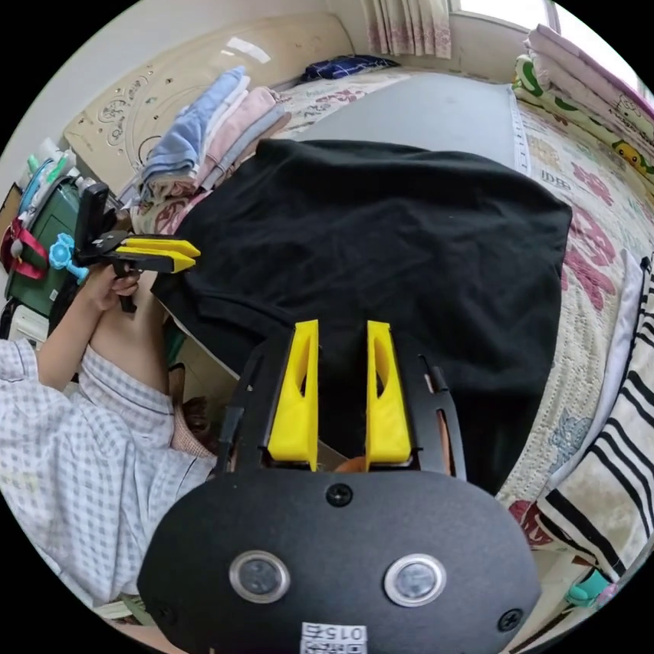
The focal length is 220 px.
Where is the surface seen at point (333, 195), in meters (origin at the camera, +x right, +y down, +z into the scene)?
(0.007, -0.179, 0.266)

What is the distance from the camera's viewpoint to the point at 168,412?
41.0 centimetres

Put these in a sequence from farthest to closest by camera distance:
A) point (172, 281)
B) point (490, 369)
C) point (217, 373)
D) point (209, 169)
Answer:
1. point (217, 373)
2. point (209, 169)
3. point (172, 281)
4. point (490, 369)

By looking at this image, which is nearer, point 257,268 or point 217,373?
point 257,268

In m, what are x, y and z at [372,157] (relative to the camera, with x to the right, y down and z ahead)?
(0.070, -0.278, 0.287)

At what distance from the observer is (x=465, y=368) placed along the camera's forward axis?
155mm

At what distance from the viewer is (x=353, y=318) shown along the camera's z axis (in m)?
0.20

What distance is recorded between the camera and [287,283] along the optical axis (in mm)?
240

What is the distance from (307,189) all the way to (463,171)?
21.8 centimetres

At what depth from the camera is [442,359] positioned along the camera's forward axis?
0.17 m

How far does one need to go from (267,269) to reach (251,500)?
0.25 meters

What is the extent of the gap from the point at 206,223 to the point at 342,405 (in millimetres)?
376

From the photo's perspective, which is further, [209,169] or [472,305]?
[209,169]

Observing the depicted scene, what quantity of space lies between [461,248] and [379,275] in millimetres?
96

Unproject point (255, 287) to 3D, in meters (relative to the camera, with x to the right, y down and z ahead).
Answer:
(-0.086, -0.047, 0.250)

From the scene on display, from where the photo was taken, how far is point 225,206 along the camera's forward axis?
337 mm

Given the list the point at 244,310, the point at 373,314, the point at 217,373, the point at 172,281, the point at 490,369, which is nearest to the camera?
the point at 490,369

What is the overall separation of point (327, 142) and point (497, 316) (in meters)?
0.42

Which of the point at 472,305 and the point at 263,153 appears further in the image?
the point at 263,153

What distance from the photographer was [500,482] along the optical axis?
0.13 metres

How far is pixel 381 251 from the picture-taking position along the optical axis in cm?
22.1

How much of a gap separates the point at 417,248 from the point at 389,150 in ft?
0.71

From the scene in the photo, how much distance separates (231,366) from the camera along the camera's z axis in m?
0.23
